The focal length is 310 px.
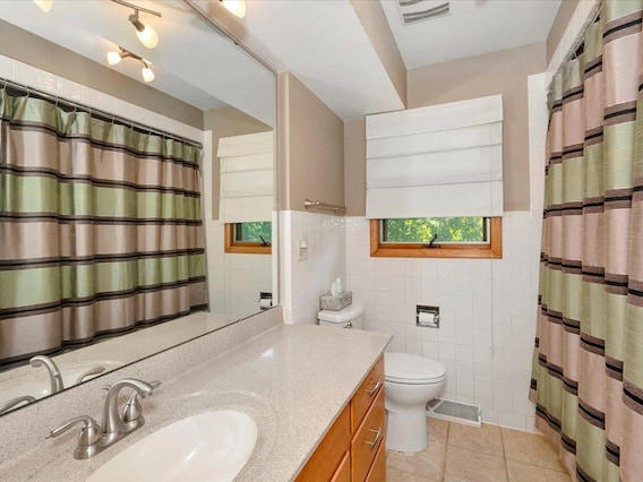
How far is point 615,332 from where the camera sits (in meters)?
0.94

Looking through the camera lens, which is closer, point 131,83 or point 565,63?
point 131,83

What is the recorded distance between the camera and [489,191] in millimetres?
1963

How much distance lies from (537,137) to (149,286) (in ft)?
7.49

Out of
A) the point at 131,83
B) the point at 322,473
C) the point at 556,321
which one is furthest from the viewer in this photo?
the point at 556,321

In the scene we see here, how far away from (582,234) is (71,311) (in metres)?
1.90

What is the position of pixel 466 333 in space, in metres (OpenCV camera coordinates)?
(1.01, 0.64, 2.06)

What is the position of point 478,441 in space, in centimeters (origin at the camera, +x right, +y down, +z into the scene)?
(97, 123, 184)

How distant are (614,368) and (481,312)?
3.52ft

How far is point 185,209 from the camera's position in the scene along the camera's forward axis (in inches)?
47.4

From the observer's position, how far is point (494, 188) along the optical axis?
76.9 inches

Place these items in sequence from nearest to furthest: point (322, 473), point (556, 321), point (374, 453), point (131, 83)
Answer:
point (322, 473) < point (131, 83) < point (374, 453) < point (556, 321)

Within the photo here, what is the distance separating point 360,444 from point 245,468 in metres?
0.59

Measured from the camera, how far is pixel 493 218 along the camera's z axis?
204cm

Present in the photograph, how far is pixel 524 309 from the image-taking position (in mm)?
1916

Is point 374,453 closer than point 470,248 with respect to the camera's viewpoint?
Yes

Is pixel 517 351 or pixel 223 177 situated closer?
pixel 223 177

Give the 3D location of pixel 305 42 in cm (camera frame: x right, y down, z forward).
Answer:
(-7, -93, 143)

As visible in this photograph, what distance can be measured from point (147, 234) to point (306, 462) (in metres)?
0.84

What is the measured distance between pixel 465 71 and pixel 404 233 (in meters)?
1.21

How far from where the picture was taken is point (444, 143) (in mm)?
2094

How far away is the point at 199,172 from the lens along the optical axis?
127cm

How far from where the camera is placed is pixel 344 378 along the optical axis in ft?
3.39
